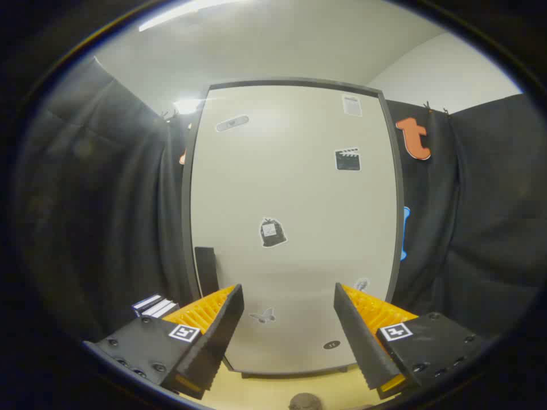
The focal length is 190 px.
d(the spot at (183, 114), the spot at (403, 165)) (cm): 129.0
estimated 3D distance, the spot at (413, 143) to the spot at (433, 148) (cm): 10.9
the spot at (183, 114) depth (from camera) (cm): 98.6
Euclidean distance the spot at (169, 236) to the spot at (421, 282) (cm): 128.1
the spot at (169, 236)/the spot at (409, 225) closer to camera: spot at (409, 225)
